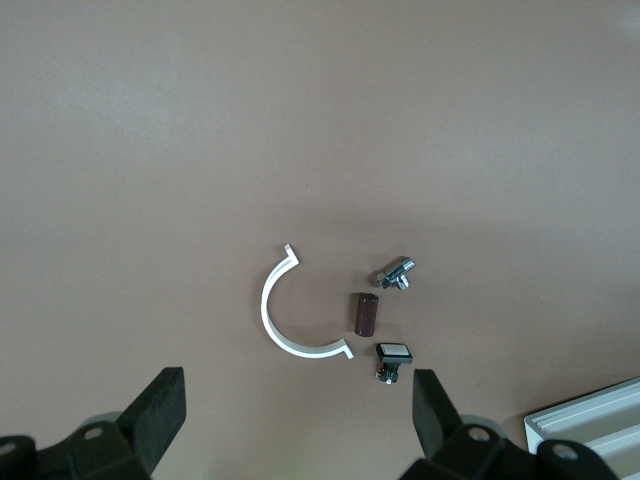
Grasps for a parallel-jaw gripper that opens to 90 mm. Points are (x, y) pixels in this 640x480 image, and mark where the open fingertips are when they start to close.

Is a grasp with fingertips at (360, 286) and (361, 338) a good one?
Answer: Yes

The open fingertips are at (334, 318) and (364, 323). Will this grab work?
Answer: No

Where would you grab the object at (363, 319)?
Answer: [[349, 311], [379, 314]]

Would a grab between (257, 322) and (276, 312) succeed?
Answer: Yes

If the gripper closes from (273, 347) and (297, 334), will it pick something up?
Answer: Yes

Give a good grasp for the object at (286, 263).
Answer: [[263, 332], [281, 323]]

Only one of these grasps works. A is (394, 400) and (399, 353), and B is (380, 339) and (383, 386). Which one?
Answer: B

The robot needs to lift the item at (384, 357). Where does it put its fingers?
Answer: [[365, 350], [416, 357]]

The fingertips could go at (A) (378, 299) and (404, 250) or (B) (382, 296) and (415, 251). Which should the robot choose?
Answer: B

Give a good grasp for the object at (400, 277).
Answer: [[388, 259], [405, 291]]

